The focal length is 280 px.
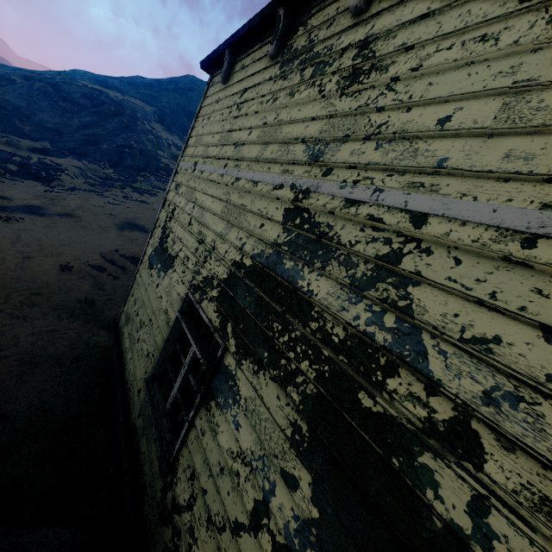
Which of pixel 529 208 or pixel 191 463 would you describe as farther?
pixel 191 463

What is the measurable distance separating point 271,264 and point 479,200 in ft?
5.12

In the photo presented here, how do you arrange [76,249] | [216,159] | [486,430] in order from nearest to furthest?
[486,430] → [216,159] → [76,249]

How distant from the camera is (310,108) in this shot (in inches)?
104

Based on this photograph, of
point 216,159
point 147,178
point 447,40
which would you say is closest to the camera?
point 447,40

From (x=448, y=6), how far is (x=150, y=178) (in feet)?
75.1

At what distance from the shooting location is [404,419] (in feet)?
4.33

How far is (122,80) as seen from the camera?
3859 centimetres

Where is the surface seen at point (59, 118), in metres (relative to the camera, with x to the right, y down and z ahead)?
(-19.70, -14.36, 25.17)

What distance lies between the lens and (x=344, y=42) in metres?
2.49

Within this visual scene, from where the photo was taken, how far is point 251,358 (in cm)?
236

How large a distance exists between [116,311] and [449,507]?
1009 cm

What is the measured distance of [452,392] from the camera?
120 centimetres

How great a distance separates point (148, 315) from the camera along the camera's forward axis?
4.88 meters

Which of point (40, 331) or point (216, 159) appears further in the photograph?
point (40, 331)

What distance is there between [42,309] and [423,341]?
951 cm

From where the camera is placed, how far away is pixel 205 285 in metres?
3.40

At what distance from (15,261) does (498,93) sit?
38.9ft

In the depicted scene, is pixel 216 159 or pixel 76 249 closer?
pixel 216 159

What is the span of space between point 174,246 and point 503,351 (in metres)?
4.60

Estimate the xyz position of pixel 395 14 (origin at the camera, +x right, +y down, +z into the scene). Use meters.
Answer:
(0.91, -1.99, 2.09)

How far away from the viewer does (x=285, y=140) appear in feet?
9.27

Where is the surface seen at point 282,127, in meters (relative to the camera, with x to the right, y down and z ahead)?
(0.07, -1.61, 2.98)
